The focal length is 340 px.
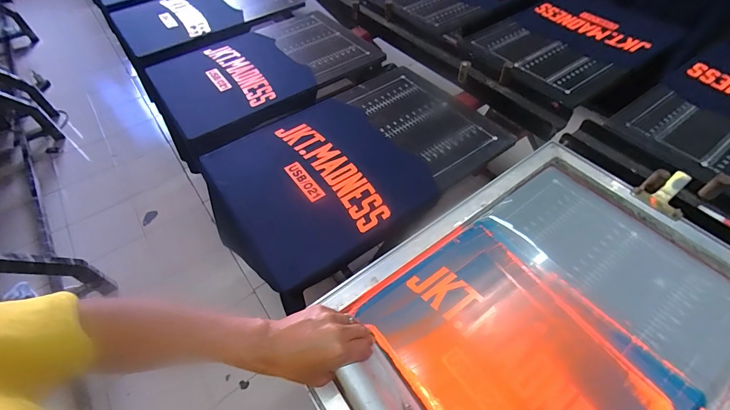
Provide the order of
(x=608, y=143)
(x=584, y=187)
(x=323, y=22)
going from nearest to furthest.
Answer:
(x=584, y=187)
(x=608, y=143)
(x=323, y=22)

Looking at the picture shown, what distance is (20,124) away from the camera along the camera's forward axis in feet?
5.860

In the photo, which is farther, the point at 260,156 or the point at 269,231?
the point at 260,156

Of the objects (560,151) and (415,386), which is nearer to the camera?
(415,386)

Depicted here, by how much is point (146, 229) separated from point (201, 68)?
3.323ft

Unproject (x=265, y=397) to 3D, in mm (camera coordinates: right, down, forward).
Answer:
(-347, 676, 1178)

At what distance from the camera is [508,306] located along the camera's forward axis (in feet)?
1.719

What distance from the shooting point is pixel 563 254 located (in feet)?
1.893

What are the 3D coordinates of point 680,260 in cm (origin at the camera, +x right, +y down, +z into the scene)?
(52.7, 9.2, 56.0)

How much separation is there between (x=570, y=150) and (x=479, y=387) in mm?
506

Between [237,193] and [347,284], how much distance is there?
1.086ft

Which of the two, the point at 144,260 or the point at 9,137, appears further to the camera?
the point at 9,137

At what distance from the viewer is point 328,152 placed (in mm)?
740

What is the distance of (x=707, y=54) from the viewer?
3.561 feet

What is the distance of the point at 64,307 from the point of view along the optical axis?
32.8 cm

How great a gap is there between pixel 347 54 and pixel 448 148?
18.27 inches

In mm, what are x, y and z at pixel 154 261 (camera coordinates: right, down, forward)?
(-963, 259, 1535)

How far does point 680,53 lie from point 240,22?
147.0 centimetres

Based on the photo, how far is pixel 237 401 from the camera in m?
1.161

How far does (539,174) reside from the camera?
2.203 ft

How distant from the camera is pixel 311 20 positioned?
108.2 cm

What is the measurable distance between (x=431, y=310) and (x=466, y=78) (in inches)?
23.97

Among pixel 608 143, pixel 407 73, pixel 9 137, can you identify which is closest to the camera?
pixel 608 143
